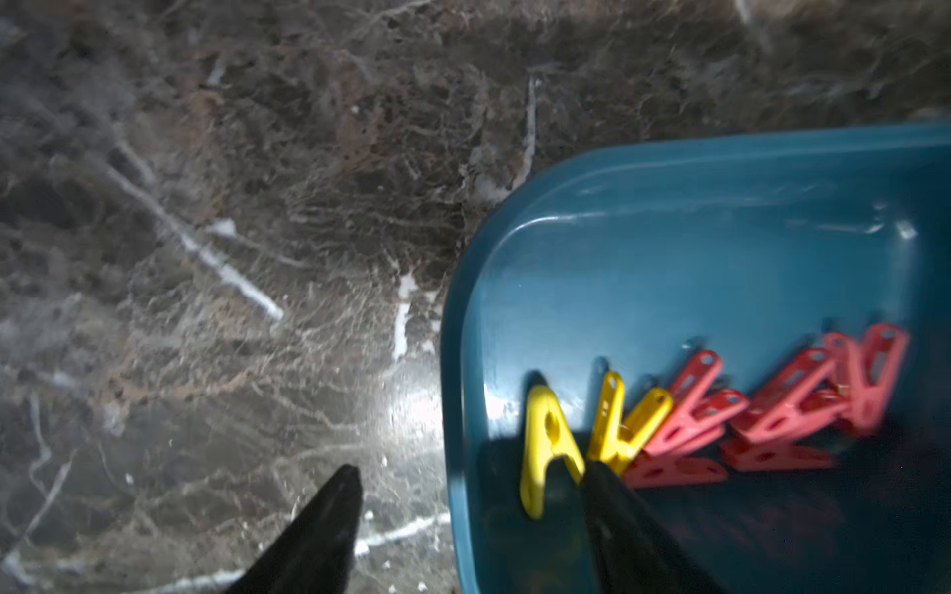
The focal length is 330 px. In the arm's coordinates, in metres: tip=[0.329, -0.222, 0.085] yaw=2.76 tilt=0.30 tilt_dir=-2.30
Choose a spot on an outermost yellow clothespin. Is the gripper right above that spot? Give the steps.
Outermost yellow clothespin: pixel (546, 442)
Going straight down, the gripper lands at: (467, 476)
Error right in the picture ≈ 0.042 m
Error up in the picture ≈ -0.027 m (measured parallel to the ground, though from here the point appears above the landing spot)
Picture right, in the arm's axes = (cos(yaw), sin(yaw)) = (cos(2.76), sin(2.76)) = (-0.928, 0.372)
Picture up, in the arm's axes = (-sin(yaw), cos(yaw)) = (-0.372, -0.928)
Move = error right × picture right + error up × picture up = 0.042 × (-0.928, 0.372) + (-0.027) × (-0.372, -0.928) = (-0.029, 0.041) m
New position = tip + move = (0.329, -0.222) + (-0.029, 0.041) = (0.300, -0.181) m
Length of the move = √((-0.029)² + 0.041²) = 0.050 m
Lined up (within 0.02 m)? 0.050 ≥ 0.02, so no
